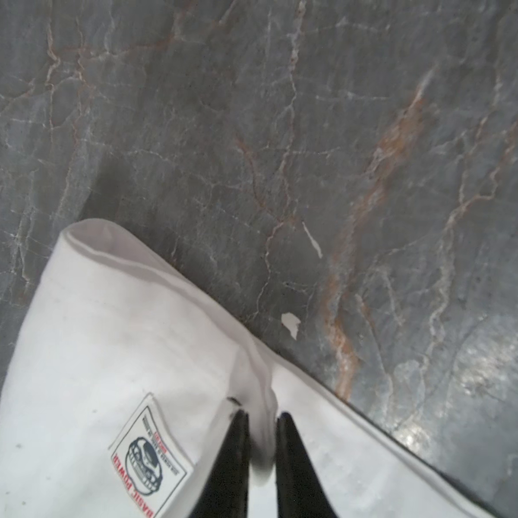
Q1. How far are the tips of the gripper jaws from the small sewn label at (x=152, y=466)?
A: 8.1 cm B: 15.4 cm
A1. A

Q2. How far am I from the cloth at (x=71, y=407), measured at the fingertips?
A: 16.6 cm B: 24.0 cm C: 34.6 cm D: 11.5 cm
A2. D

